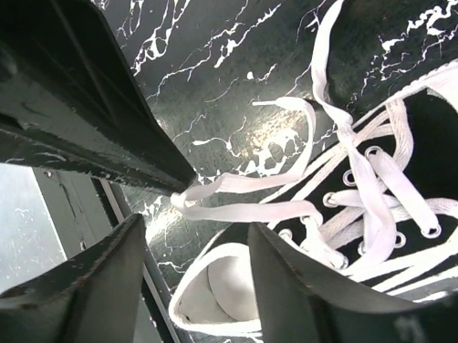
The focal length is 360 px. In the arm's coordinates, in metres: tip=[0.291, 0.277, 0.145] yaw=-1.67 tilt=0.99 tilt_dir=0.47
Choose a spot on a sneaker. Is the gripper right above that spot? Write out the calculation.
Sneaker: at (385, 209)
Spot straight below the gripper: (275, 206)
Error right in the image ≈ 0.057 m
Error up in the image ≈ 0.004 m
Image right, in the arm's axes = (cos(yaw), sin(yaw)) = (cos(-1.67), sin(-1.67)) = (-0.099, -0.995)
Image up, in the arm's axes = (-sin(yaw), cos(yaw)) = (0.995, -0.099)
Move = error right × image right + error up × image up = 0.057 × (-0.099, -0.995) + 0.004 × (0.995, -0.099) = (-0.002, -0.057) m
New position = tip + move = (0.291, 0.277) + (-0.002, -0.057) = (0.289, 0.220) m
Distance to move = √((-0.002)² + (-0.057)²) = 0.057 m
Lined up (within 0.02 m)? 0.057 ≥ 0.02, so no
